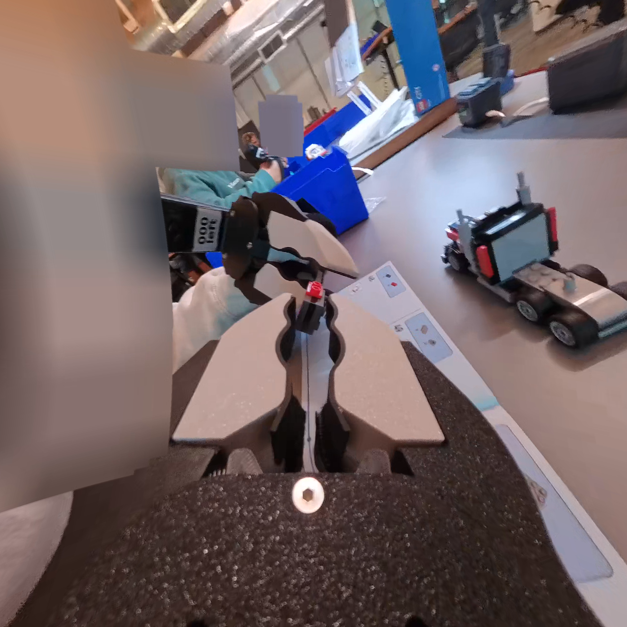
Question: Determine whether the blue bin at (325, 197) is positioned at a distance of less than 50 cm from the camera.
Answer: yes

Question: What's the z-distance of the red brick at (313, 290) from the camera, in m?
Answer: 0.131 m

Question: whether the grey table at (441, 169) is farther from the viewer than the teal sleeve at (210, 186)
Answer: no

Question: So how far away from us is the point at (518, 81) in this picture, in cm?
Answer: 52.1 cm

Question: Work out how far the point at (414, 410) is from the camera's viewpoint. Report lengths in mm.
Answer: 71 mm

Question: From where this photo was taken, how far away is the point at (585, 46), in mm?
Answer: 290 mm

